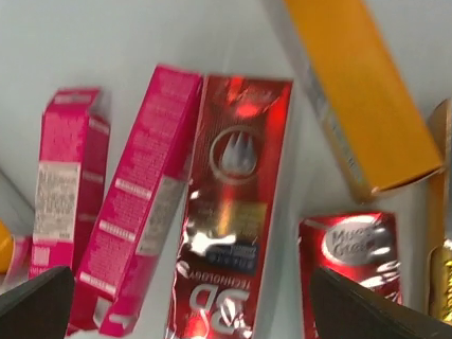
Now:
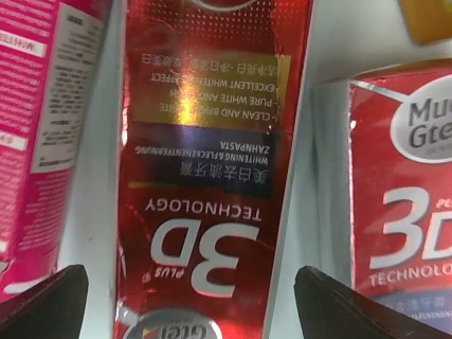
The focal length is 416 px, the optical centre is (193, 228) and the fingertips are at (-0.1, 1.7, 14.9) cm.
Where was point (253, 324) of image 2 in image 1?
out of view
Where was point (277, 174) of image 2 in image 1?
[258, 263]
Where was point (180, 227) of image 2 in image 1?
[206, 289]
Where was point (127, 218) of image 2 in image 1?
[179, 281]
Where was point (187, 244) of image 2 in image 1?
[209, 299]
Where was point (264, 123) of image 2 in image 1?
[253, 236]
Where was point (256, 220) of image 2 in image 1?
[247, 289]
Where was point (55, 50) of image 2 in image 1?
[156, 195]
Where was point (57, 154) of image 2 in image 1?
[150, 245]
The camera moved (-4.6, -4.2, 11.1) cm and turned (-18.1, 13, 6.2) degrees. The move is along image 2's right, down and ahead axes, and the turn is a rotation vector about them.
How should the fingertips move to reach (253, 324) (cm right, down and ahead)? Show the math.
In image 1: out of view, so can't triangulate
Estimated depth ≈ 15.1 cm
Right of the camera = (x - centre x) × depth / focal length = (253 - 193) × 15.1 / 416 = 2.2 cm
Down from the camera = (y - centre y) × depth / focal length = (324 - 228) × 15.1 / 416 = 3.5 cm
From the fingertips = (right, down, depth) - fingertips = (2.2, 3.5, 15.1) - (-0.1, 1.7, 14.9) = (2.3, 1.8, 0.2) cm
Between the fingers? maybe
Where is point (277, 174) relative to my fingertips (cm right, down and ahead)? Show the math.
In image 1: (258, 263)
Lens distortion: small
Corrected for the turn = (258, 263) rotated by (18.1, -13, -6.2) degrees = (159, 128)
Disparity in x = 159 - 277 = -118 px
Pixels from centre = 159 - 193 = -34 px
Depth = (focal length × move right - pixels from centre × move ahead) / disparity = (416 × (-4.6) - (-34) × 11.1) / (-118) = (-1913.6 - (-377.4)) / (-118) = -1536.2 / (-118) = 13.0 cm
Right of the camera = (x - centre x) × depth / focal length = (277 - 193) × 13.0 / 416 = 2.6 cm
Down from the camera = (y - centre y) × depth / focal length = (174 - 228) × 13.0 / 416 = -1.7 cm
From the fingertips = (right, down, depth) - fingertips = (2.6, -1.7, 13.0) - (-0.1, 1.7, 14.9) = (2.7, -3.4, -1.9) cm
Between the fingers? no
